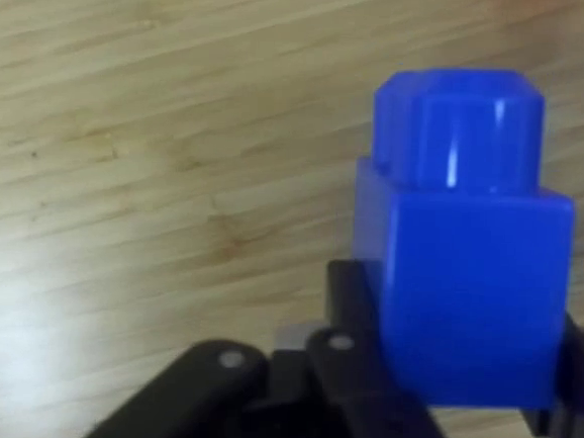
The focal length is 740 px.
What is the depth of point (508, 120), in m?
0.133
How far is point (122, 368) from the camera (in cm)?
20.8
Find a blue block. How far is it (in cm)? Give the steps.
Location: (461, 240)
Edge pixels: (456, 405), (470, 69)
Apparent size = sqrt((470 - 456)^2 + (405 - 69)^2) = 336 px
Physical size: about 6.2 cm
Distance = focal length * physical size / apparent size = 740 * 6.2 / 336 = 13.7 cm
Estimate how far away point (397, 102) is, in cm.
14.4
